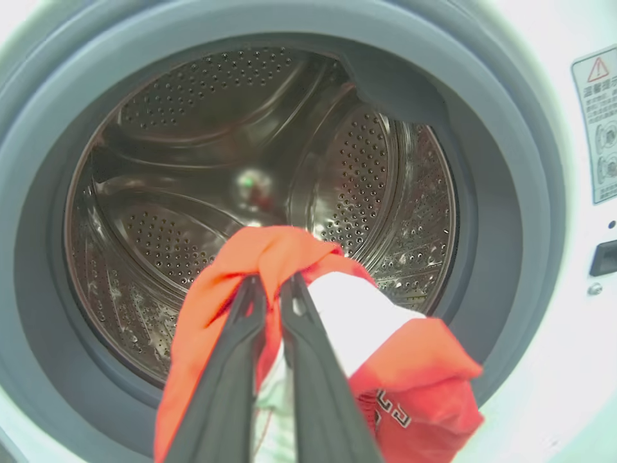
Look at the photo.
<question>Depth estimate for the surface at 529,299, please.
(A) 7.9 inches
(B) 4.3 inches
(C) 27.5 inches
(D) 14.8 inches</question>
<answer>(A)</answer>
<question>Checking: how far is the surface at 451,70 from my camera right now?
(A) 7.5 inches
(B) 5.3 inches
(C) 10.5 inches
(D) 14.8 inches</question>
<answer>(B)</answer>
<question>How far into the scene is the surface at 164,145, counting from the camera?
(A) 26.3 inches
(B) 16.3 inches</question>
<answer>(B)</answer>
<question>From where this photo was taken, how far away is the surface at 59,224?
(A) 14.2 inches
(B) 29.0 inches
(C) 3.4 inches
(D) 7.0 inches</question>
<answer>(D)</answer>
<question>Tell me whether the surface at 600,348 is closer to the camera than the surface at 111,176.
(A) Yes
(B) No</question>
<answer>(A)</answer>
<question>Distance of the surface at 111,176 relative to the surface at 59,224?
(A) 10.6 inches
(B) 57.6 inches
(C) 18.6 inches
(D) 32.7 inches</question>
<answer>(A)</answer>
